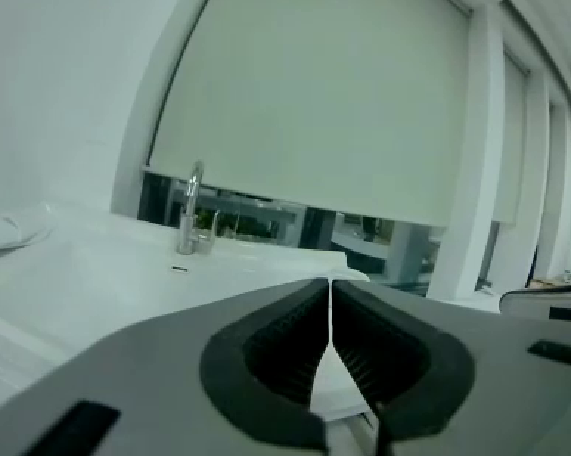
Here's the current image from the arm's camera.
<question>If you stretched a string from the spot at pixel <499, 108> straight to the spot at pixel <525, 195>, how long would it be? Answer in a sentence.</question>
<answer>As the crow flies, the spot at pixel <499, 108> to the spot at pixel <525, 195> is 39.3 in.</answer>
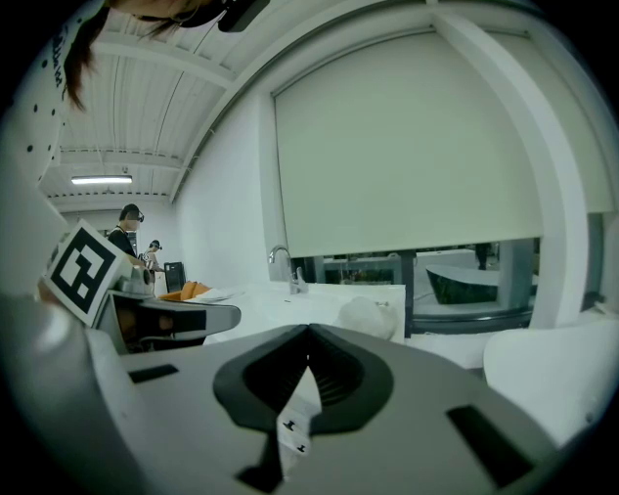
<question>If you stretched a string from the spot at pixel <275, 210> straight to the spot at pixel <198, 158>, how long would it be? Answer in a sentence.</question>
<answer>As the crow flies, the spot at pixel <275, 210> to the spot at pixel <198, 158> is 78.3 in.</answer>
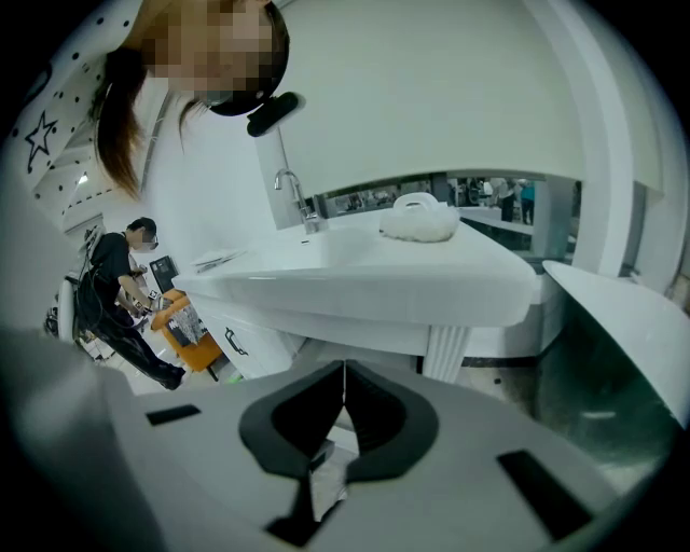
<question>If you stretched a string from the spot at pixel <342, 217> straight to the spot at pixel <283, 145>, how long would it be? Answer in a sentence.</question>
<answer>As the crow flies, the spot at pixel <342, 217> to the spot at pixel <283, 145> is 24.5 in.</answer>
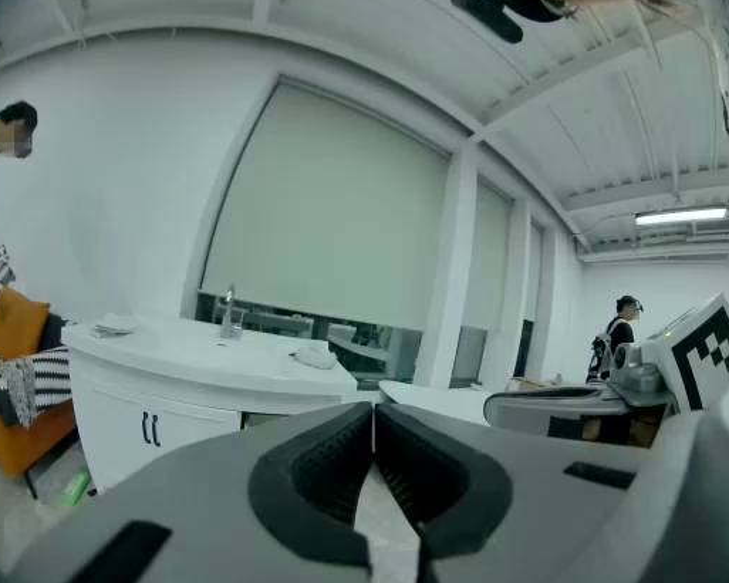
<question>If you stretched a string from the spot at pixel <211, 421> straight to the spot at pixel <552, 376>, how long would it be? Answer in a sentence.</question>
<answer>As the crow flies, the spot at pixel <211, 421> to the spot at pixel <552, 376> is 142.7 in.</answer>
